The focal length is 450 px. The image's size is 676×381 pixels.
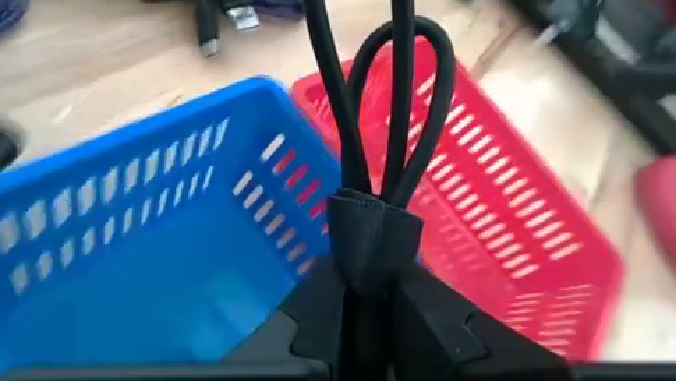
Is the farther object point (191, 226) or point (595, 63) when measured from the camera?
point (595, 63)

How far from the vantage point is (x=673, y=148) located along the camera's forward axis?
1.507ft

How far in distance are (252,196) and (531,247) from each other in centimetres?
14.7

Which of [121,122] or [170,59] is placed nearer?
[121,122]

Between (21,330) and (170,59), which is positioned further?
(170,59)

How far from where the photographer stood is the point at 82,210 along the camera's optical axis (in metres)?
0.126

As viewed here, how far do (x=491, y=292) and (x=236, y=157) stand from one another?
0.155 m

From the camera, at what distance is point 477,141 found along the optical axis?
231 mm

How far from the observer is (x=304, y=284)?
0.283 feet

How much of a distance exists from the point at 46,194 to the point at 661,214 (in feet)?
1.421

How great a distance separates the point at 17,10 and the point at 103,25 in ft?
0.111

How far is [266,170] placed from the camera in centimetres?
17.4

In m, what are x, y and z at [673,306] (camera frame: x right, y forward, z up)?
(0.254, 0.345, -0.088)

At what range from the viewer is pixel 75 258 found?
0.462 feet

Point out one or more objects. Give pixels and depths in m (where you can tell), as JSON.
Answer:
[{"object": "blue basket", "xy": [84, 250], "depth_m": 0.141}, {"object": "red basket", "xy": [503, 208], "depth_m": 0.238}, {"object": "looped black cable", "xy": [365, 124]}]

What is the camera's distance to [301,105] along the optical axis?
15.8 cm

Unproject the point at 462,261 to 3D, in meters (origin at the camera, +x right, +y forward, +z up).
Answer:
(0.066, 0.244, -0.038)

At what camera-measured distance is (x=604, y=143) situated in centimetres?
42.0
